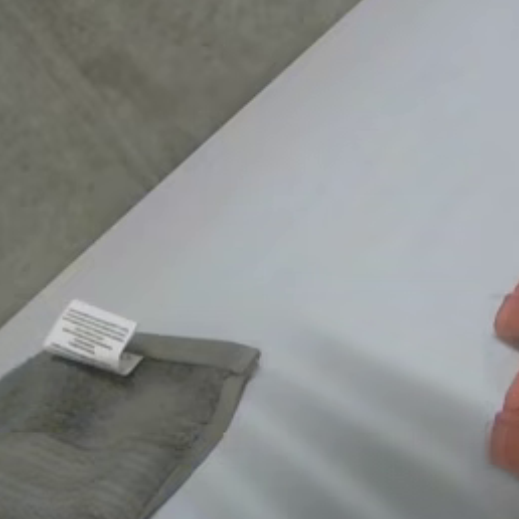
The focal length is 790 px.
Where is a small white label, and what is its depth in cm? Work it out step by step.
Pixel: (91, 334)
Edge pixels: (88, 363), (104, 311)
Size in the image = √((104 - 88)² + (363 - 311)²) = 54 px
Actual size ≈ 2.4 cm
Depth = focal length × actual size / size in the image = 790 × 2.4 / 54 = 35.1 cm
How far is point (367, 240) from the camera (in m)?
0.384
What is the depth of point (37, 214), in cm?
66.6
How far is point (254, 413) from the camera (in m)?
0.328
